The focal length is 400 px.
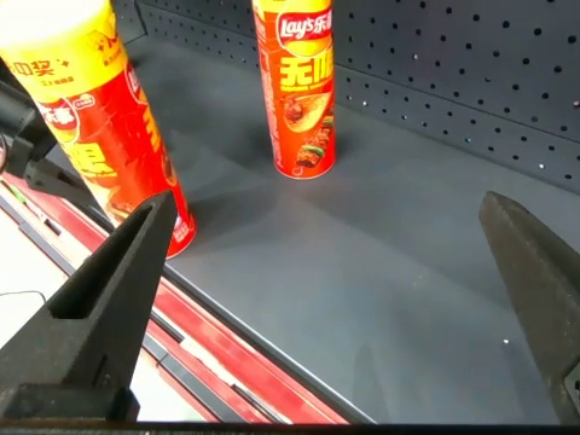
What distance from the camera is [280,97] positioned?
0.346 metres

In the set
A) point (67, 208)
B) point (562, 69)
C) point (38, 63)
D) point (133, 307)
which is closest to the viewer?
point (133, 307)

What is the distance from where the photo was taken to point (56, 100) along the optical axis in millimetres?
232

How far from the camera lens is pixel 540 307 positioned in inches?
3.46

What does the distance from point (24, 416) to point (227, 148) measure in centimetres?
42.2

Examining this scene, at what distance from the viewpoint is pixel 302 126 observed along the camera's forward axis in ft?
1.205

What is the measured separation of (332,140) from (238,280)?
16.8 centimetres

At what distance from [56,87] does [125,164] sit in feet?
0.218

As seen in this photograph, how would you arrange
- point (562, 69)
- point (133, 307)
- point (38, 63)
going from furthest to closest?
1. point (562, 69)
2. point (38, 63)
3. point (133, 307)

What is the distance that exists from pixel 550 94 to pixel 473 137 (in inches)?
3.25

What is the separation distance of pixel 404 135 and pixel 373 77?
73 mm

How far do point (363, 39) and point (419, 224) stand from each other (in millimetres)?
207

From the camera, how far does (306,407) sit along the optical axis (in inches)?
11.25

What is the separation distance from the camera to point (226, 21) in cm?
54.3

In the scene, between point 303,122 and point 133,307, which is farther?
point 303,122

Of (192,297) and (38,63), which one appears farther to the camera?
(192,297)

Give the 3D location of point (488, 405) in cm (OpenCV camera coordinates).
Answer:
(13.4, 12.7, 26.7)

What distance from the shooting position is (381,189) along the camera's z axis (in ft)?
1.318

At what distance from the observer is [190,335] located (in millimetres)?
353

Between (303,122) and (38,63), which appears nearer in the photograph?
(38,63)

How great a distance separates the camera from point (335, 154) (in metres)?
0.441

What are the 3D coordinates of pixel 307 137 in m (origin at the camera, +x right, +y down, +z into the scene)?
(0.017, -0.076, 0.378)

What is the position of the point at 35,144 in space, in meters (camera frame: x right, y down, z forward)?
(-0.225, -0.065, 0.359)
